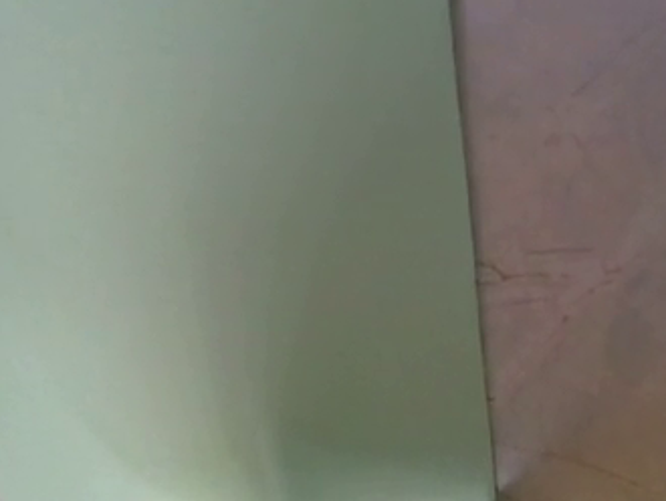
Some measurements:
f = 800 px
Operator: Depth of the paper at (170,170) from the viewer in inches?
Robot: Close to 3.6 in.
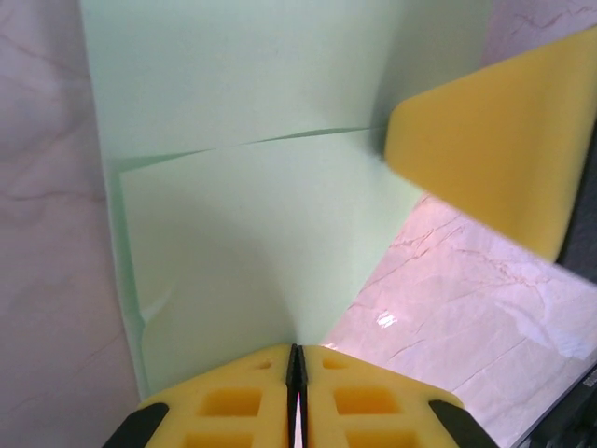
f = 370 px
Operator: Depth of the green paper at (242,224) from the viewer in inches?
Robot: Close to 2.9 in.
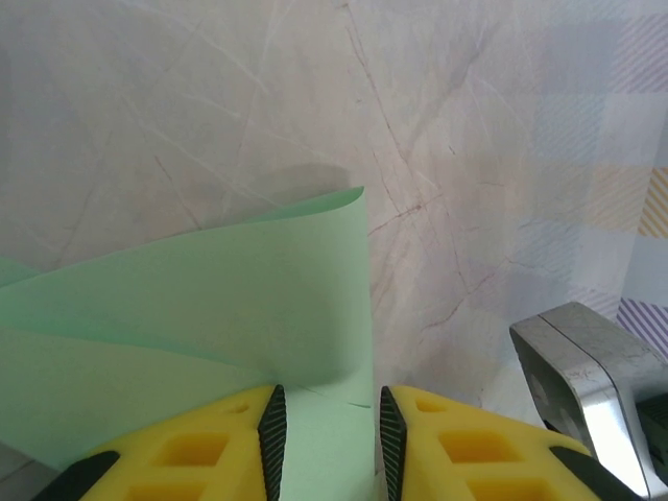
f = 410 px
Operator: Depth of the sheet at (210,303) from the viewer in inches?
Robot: Close to 2.9 in.
